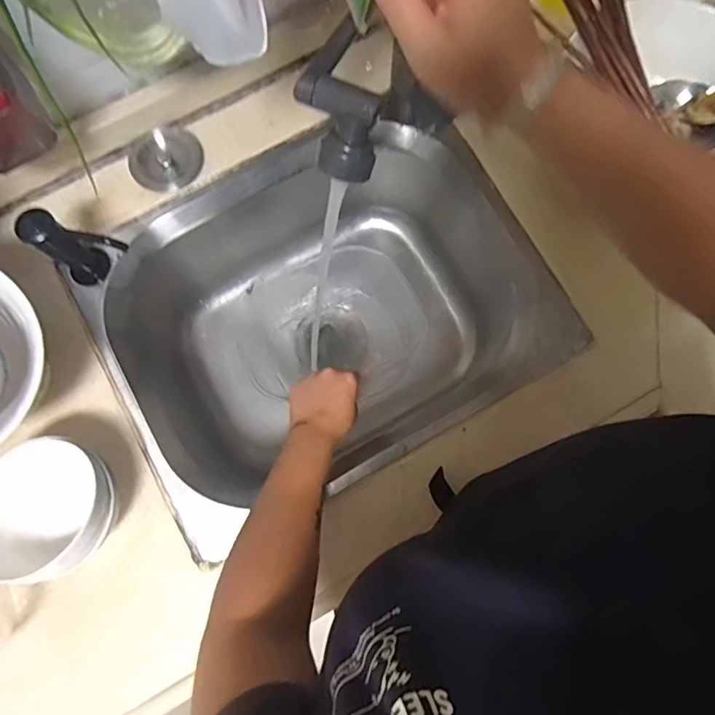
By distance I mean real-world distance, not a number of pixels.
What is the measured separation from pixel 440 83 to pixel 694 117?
397 mm

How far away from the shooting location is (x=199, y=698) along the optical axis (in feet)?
1.01

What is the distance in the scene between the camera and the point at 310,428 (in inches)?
20.26

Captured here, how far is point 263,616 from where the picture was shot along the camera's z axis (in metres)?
0.35

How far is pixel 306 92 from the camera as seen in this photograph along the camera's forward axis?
1.300ft

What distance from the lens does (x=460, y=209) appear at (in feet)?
2.20

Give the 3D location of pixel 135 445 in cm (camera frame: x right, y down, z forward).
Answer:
(-24.7, 9.8, 55.8)

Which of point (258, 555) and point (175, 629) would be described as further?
point (175, 629)

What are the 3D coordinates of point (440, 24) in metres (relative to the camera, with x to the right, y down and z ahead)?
(0.042, -0.167, 0.252)

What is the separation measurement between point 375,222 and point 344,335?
0.612 feet

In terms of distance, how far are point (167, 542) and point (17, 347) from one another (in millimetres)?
250

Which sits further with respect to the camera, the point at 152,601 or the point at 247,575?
the point at 152,601

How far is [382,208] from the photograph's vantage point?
0.79m

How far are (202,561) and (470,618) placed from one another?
1.288 feet

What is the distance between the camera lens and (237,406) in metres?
0.75

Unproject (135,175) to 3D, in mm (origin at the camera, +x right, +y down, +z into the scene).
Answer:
(-270, -220, 609)

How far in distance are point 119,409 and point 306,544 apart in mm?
291

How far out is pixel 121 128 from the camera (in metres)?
0.60

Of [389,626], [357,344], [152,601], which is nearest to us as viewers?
[389,626]

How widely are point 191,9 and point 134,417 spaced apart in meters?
0.41

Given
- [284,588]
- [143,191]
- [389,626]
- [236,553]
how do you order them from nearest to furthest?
[389,626] < [284,588] < [236,553] < [143,191]

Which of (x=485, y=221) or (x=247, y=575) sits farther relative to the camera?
(x=485, y=221)

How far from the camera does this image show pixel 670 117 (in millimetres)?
527
